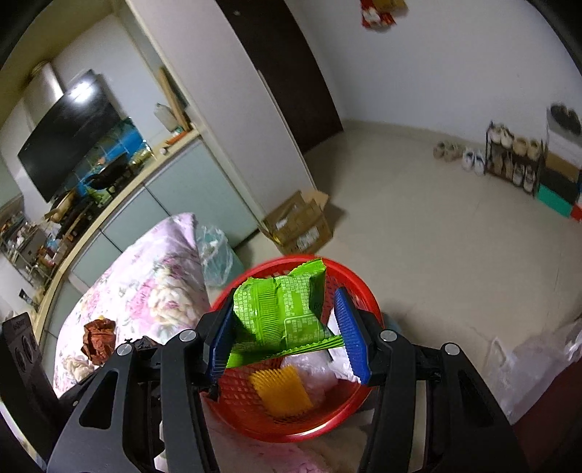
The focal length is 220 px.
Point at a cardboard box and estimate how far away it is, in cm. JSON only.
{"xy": [298, 227], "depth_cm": 103.0}
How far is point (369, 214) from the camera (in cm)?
117.4
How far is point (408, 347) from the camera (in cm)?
6.5
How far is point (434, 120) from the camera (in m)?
1.258
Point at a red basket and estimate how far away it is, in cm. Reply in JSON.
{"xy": [239, 406], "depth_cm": 19.1}
